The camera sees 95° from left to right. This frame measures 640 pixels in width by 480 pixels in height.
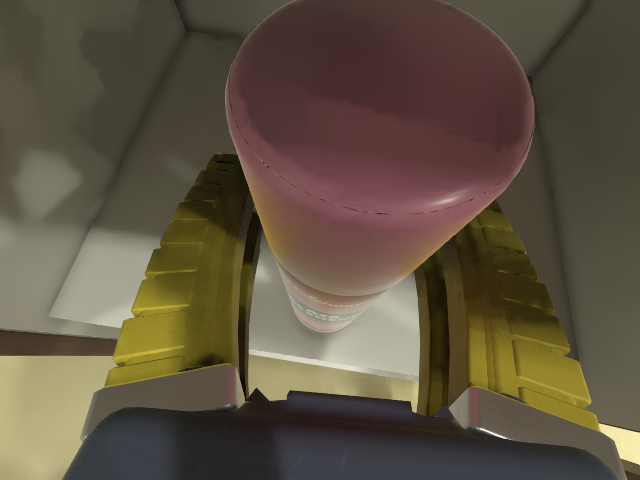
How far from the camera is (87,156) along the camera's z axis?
25.3cm

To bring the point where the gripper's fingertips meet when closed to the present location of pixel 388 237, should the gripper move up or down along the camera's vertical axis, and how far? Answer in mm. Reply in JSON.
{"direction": "down", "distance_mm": 16}

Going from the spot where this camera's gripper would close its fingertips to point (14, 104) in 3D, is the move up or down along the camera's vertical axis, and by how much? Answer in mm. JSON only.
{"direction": "up", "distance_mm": 72}

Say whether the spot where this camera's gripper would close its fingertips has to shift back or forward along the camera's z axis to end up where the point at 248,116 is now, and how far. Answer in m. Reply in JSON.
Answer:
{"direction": "back", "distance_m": 0.100}

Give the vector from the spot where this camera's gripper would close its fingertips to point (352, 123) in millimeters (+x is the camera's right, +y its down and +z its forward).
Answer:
(-6, -1, -100)

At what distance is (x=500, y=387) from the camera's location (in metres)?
0.060

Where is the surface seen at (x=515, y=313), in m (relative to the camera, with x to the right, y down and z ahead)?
(0.049, 0.019, 0.074)

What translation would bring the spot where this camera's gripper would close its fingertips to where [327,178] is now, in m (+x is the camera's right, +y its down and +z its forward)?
(-0.010, 0.008, -0.104)

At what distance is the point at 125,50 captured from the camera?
278 millimetres

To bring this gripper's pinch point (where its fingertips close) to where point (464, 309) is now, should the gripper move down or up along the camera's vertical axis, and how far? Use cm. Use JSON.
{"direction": "down", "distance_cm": 3.5}

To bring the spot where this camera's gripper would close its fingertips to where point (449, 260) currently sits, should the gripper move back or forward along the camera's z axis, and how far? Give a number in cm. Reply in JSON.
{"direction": "back", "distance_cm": 4.7}

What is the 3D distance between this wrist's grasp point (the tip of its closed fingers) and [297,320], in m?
0.132

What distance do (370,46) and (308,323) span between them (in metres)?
0.173

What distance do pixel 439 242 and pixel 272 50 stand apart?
4.5cm

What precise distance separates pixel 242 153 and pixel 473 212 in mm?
37

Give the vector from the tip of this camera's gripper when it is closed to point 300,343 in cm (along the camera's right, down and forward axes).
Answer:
(-2.6, 10.0, 9.1)

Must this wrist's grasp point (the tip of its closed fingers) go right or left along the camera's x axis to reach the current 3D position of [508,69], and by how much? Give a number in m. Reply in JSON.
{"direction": "right", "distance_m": 0.022}

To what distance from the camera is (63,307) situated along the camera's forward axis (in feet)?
0.791

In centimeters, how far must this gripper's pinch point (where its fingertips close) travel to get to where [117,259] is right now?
22.2

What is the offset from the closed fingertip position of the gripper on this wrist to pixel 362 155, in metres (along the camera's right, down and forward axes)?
(-0.004, 0.004, -0.103)
